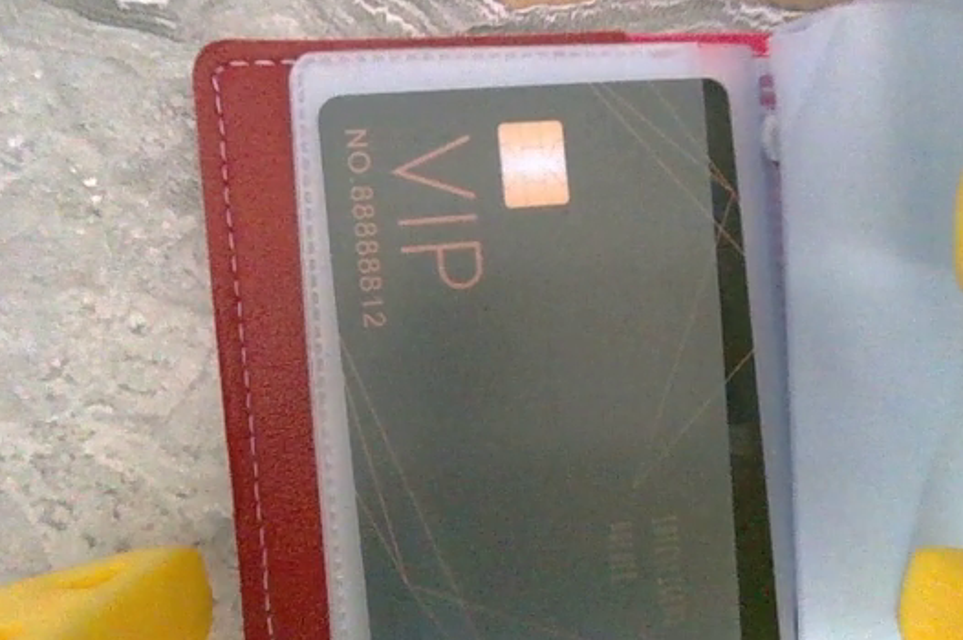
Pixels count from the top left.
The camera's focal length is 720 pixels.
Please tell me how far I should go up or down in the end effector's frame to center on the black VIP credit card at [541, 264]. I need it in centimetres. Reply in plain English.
Looks like 3.8cm up.
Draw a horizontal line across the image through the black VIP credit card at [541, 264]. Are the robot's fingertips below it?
Yes.
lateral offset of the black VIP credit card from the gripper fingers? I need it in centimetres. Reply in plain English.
0.2cm to the left to line up with the black VIP credit card.
